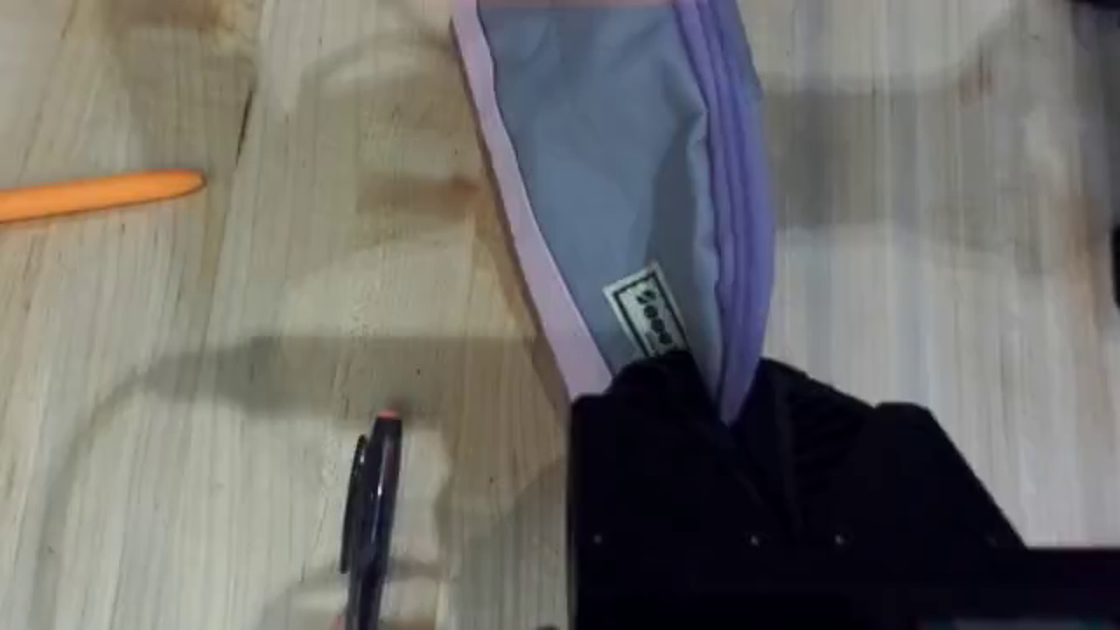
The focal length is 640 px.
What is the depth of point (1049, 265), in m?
0.311
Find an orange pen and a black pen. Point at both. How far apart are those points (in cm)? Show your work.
Orange pen: at (97, 193), depth: about 22.1 cm
Black pen: at (373, 522), depth: about 22.5 cm
Offset across the image: about 15.0 cm
Depth offset = 22.5 - 22.1 = 0.4 cm
Distance = sqrt(offset across the image^2 + depth offset^2) = sqrt(15.0^2 + 0.4^2) = 15.0 cm
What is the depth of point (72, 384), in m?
0.217
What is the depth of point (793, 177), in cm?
28.9
